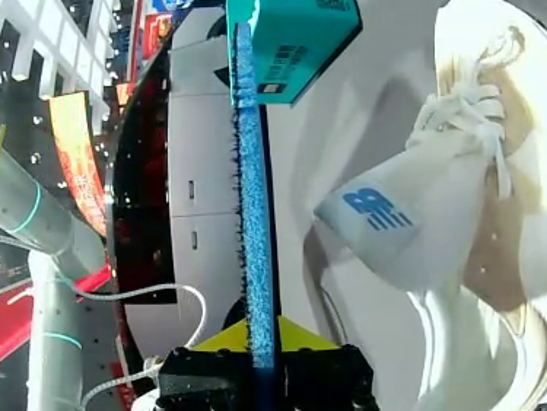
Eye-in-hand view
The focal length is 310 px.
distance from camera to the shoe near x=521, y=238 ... 9.9 centimetres
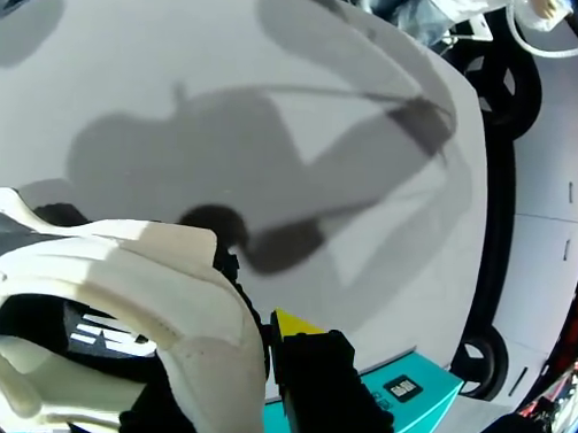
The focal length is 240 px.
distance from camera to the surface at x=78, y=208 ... 17.3 centimetres
